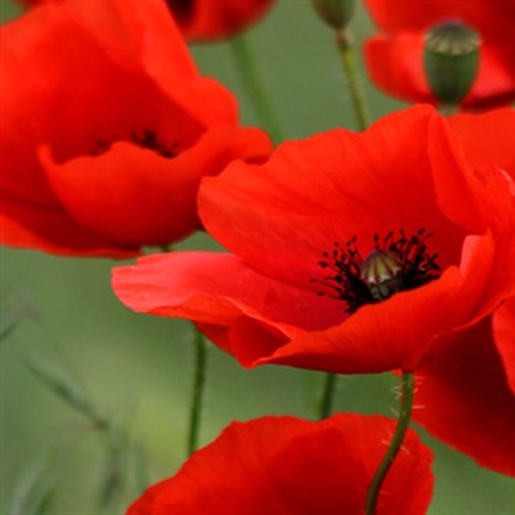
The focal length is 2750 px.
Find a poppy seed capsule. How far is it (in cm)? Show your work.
Position in the image: (451, 61)
Edges: (449, 103), (453, 23)
Size in the image = √((453 - 449)² + (103 - 23)²) = 80 px
Real size ≈ 1.5 cm
Depth = focal length · real size / size in the image = 2750 · 1.5 / 80 = 51.6 cm
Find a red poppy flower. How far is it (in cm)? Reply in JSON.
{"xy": [350, 251], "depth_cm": 47.1}
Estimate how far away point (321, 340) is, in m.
0.415
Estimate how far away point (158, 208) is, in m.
0.499
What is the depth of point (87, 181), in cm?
49.6
